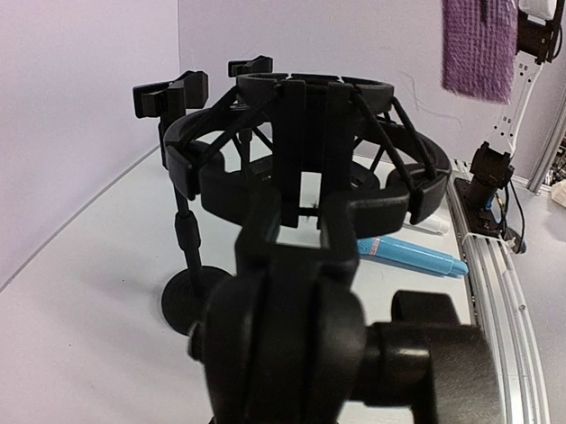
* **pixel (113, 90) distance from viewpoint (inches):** 21.8
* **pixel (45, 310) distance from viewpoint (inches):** 13.2
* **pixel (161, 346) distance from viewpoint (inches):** 13.0
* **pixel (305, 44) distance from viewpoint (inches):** 26.3
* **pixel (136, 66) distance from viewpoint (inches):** 23.7
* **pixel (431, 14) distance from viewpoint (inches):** 21.6
